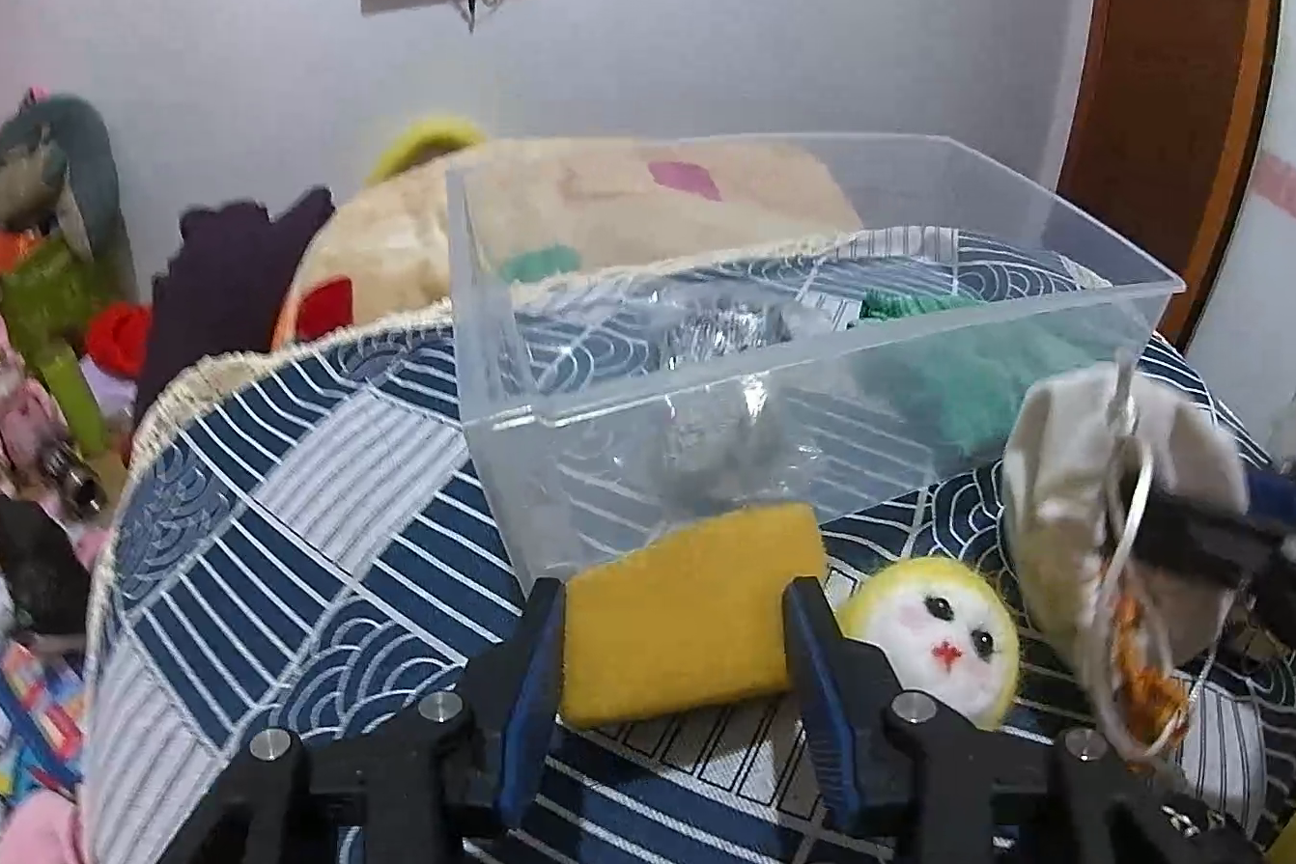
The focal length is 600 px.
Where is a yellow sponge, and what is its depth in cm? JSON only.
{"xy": [676, 625], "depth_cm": 12.0}
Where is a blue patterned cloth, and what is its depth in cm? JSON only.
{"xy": [311, 560], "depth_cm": 16.6}
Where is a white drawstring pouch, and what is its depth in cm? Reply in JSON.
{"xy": [1089, 429], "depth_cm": 11.2}
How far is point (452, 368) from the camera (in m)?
0.24
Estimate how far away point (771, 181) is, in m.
0.26
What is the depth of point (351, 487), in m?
0.19
